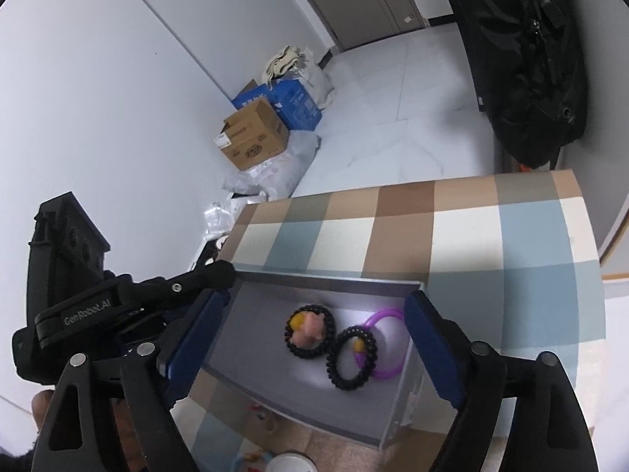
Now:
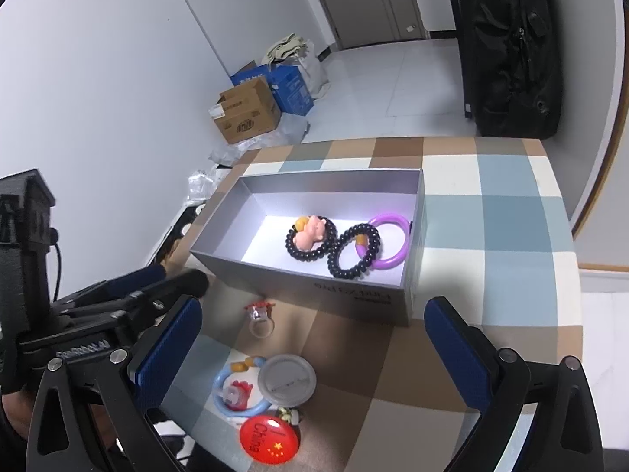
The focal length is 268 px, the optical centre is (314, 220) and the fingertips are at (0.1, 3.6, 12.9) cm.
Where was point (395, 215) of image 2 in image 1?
[398, 312]
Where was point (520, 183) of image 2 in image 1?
[551, 244]
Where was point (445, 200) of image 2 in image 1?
[459, 279]
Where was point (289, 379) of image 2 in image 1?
out of view
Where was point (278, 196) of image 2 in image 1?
[273, 286]
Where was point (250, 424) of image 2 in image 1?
out of view
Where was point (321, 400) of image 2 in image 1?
out of view
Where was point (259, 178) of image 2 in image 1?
[250, 274]
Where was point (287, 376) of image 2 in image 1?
out of view
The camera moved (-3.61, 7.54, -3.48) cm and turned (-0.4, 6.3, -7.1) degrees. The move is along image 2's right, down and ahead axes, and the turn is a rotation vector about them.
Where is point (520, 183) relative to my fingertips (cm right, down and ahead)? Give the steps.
Match in image 1: (551, 244)
Lens distortion: too large to triangulate
Depth by eye ~ 20.0 cm
Right of the camera ~ 20.0 cm
Down from the camera ~ -3.6 cm
Offset = (right, down, depth) - fingertips = (20.0, -3.6, 20.0) - (0.1, 3.6, 12.9) = (19.9, -7.2, 7.1) cm
Between the fingers? no
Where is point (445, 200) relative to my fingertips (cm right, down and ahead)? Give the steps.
Match in image 1: (459, 279)
Lens distortion: too large to triangulate
Depth by eye ~ 22.7 cm
Right of the camera ~ 12.1 cm
Down from the camera ~ -1.8 cm
Offset = (right, down, depth) - fingertips = (12.1, -1.8, 22.7) - (0.1, 3.6, 12.9) = (12.0, -5.4, 9.8) cm
Between the fingers? no
